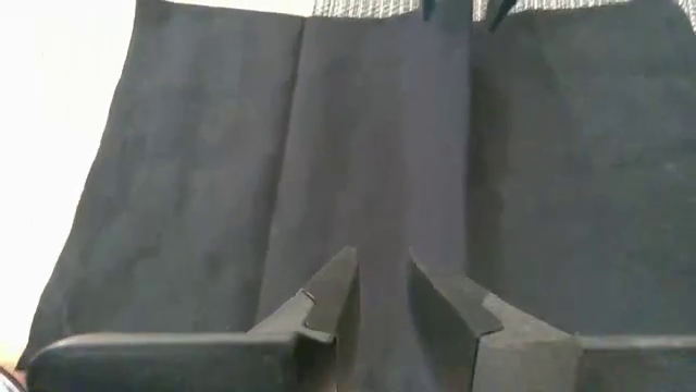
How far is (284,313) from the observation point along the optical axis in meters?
0.065

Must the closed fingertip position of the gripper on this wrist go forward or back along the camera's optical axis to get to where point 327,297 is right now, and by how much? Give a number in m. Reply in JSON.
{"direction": "back", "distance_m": 0.039}

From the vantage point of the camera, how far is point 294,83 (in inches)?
9.13

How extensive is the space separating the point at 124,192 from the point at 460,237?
0.199 m

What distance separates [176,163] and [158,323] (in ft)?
0.300

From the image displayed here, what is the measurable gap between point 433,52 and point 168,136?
0.602 feet

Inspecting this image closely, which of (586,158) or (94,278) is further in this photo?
(586,158)

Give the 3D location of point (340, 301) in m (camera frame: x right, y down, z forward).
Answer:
(-0.002, 0.020, 0.069)

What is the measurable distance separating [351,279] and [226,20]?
0.762 feet

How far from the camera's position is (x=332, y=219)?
0.207m

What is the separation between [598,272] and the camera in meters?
0.207

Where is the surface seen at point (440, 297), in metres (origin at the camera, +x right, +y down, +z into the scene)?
(0.018, 0.020, 0.072)

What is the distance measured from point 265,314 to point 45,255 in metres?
0.127

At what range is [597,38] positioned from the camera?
0.840ft

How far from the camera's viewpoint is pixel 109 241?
0.644ft

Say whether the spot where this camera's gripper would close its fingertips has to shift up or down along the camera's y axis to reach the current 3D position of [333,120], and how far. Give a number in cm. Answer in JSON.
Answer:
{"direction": "up", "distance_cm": 7.0}

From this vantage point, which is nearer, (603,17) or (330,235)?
(330,235)

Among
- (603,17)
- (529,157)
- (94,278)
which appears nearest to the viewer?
(94,278)

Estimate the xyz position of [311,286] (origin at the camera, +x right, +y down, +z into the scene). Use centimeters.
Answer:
(-0.9, 1.9, 7.7)

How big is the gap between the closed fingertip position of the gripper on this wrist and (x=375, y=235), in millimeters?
96

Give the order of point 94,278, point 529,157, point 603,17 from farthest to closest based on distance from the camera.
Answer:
point 603,17 > point 529,157 > point 94,278

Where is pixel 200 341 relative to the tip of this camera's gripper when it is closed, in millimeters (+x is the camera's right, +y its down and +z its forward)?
(-25, -5, -75)

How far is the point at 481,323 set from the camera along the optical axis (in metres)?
0.061

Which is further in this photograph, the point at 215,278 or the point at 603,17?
the point at 603,17

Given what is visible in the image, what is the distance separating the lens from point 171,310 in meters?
0.188

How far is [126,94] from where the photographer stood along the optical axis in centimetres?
22.3

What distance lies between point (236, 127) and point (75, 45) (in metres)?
0.126
